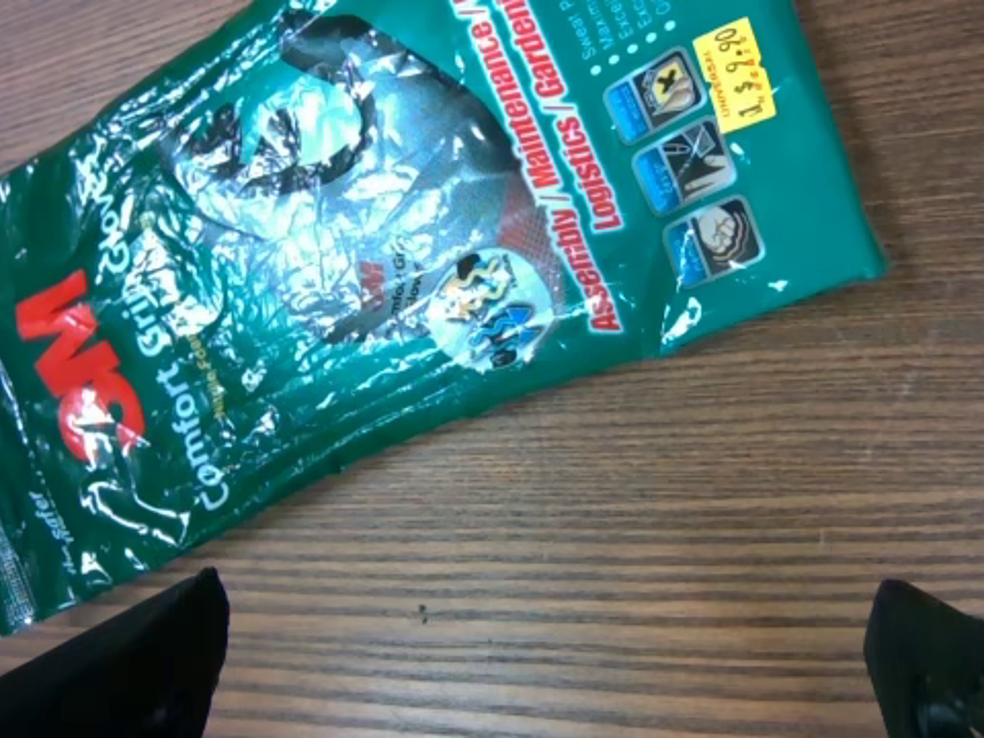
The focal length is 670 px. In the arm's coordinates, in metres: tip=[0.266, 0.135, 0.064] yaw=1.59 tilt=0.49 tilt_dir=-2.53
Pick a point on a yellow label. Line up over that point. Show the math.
Yellow label: at (728, 52)
Spot straight below the gripper: (632, 498)
Error right in the picture ≈ 0.022 m
Error up in the picture ≈ 0.100 m
Picture right, in the arm's axes = (cos(yaw), sin(yaw)) = (cos(1.59), sin(1.59)) = (-0.019, 1.000)
Picture up, in the arm's axes = (-sin(yaw), cos(yaw)) = (-1.000, -0.019)
Move = error right * picture right + error up * picture up = 0.022 * (-0.019, 1.000) + 0.100 * (-1.000, -0.019) = (-0.100, 0.020) m
Target = tip + move = (0.266, 0.135) + (-0.100, 0.020) = (0.166, 0.155) m
Distance to move = sqrt((-0.100)^2 + 0.020^2) = 0.102 m
Already lined up (within 0.02 m)? 0.102 >= 0.02, so no
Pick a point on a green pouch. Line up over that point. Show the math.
Green pouch: at (423, 206)
Spot straight below the gripper: (632, 498)
Error right in the picture ≈ -0.051 m
Error up in the picture ≈ 0.072 m
Picture right, in the arm's axes = (cos(yaw), sin(yaw)) = (cos(1.59), sin(1.59)) = (-0.019, 1.000)
Picture up, in the arm's axes = (-sin(yaw), cos(yaw)) = (-1.000, -0.019)
Move = error right * picture right + error up * picture up = -0.051 * (-0.019, 1.000) + 0.072 * (-1.000, -0.019) = (-0.071, -0.052) m
Target = tip + move = (0.266, 0.135) + (-0.071, -0.052) = (0.195, 0.083) m
Distance to move = sqrt((-0.071)^2 + (-0.052)^2) = 0.088 m
Already lined up (within 0.02 m)? 0.088 >= 0.02, so no
